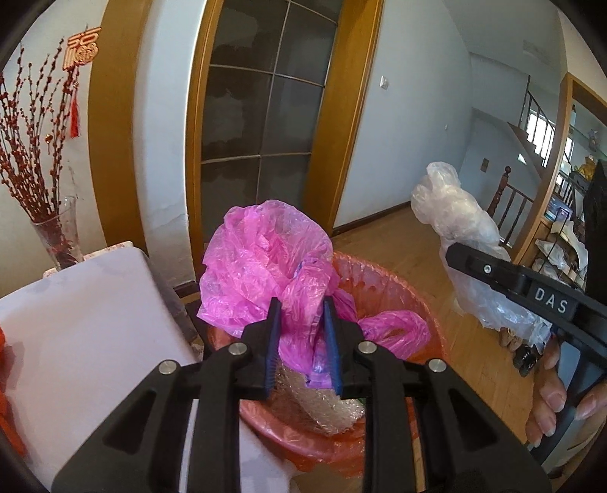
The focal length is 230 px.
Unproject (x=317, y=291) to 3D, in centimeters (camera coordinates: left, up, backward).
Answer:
(-0.7, -2.1, -11.3)

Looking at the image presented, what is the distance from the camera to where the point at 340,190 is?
1518 millimetres

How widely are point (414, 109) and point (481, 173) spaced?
3.32 meters

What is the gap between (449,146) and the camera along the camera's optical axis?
2943 millimetres

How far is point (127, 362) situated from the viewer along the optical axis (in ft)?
0.52

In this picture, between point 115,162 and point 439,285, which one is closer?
point 115,162

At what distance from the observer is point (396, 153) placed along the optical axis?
1835 mm

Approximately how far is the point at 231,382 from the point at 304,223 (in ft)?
0.44

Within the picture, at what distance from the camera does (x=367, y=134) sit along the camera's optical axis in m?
1.42

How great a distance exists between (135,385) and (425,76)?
254.8cm

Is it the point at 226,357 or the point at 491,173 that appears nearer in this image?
the point at 226,357

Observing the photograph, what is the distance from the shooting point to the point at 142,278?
0.834ft

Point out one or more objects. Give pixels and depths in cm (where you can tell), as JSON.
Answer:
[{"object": "crumpled pink bag", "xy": [266, 266], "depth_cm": 14.2}, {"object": "white table", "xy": [95, 322]}]

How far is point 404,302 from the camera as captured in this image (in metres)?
0.31

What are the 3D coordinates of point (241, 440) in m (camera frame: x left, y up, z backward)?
(0.049, -0.155, -0.135)

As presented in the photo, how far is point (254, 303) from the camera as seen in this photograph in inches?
5.04

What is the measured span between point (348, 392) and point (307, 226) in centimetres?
13.0

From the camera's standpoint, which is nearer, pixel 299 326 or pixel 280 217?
pixel 299 326
